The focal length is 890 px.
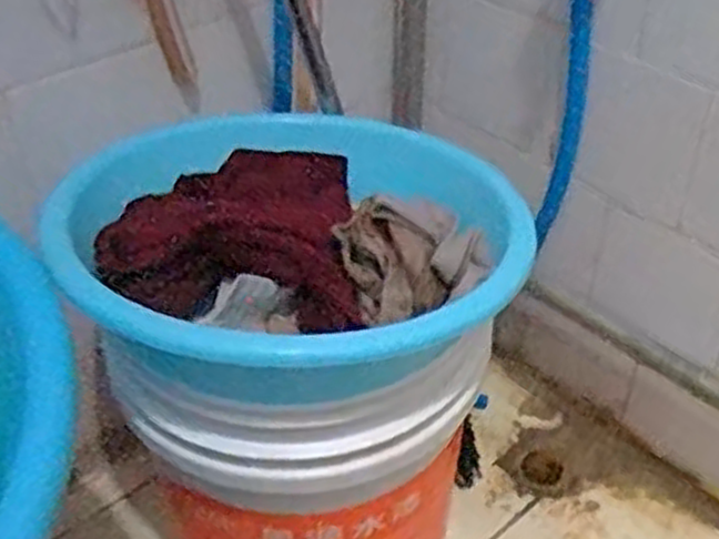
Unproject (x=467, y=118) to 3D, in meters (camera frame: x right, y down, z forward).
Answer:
(0.114, -0.160, 0.935)

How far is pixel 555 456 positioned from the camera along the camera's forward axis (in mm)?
1003

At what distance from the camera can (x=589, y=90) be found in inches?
31.67

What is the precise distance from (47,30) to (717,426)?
2.453ft

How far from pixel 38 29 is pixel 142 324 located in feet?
1.161

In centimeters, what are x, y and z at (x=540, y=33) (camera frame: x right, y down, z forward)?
(17.2, -22.3, 83.6)

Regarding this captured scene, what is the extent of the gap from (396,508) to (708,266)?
360 mm

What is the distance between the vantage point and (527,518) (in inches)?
36.70

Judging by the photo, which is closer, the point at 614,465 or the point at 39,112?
the point at 39,112

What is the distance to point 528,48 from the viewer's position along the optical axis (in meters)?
0.851

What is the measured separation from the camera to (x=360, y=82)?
106.4 cm

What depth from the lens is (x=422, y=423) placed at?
63.6 centimetres

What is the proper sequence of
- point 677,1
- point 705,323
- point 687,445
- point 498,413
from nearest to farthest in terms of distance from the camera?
point 677,1, point 705,323, point 687,445, point 498,413

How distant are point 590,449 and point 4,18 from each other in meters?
0.728

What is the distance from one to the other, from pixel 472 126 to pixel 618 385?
329mm

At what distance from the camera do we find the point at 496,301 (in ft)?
1.865

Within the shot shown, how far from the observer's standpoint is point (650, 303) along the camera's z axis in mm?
859

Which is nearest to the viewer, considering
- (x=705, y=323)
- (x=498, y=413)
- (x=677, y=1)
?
(x=677, y=1)

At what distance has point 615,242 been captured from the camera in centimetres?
86.6

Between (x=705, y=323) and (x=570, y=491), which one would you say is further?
(x=570, y=491)

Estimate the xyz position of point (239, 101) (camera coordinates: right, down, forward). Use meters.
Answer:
(-0.114, -0.160, 0.851)

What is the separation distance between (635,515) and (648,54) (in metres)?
0.479

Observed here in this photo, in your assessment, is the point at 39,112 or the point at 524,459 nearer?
the point at 39,112
